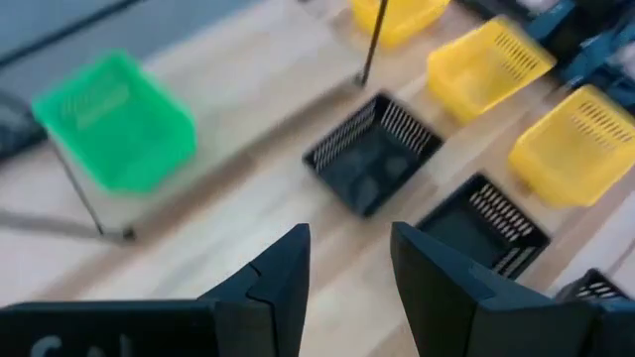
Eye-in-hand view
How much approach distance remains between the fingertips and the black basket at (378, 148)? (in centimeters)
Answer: 35.8
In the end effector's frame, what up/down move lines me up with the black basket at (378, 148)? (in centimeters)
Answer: down by 5.8
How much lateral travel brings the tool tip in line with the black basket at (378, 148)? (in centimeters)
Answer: right by 7.2
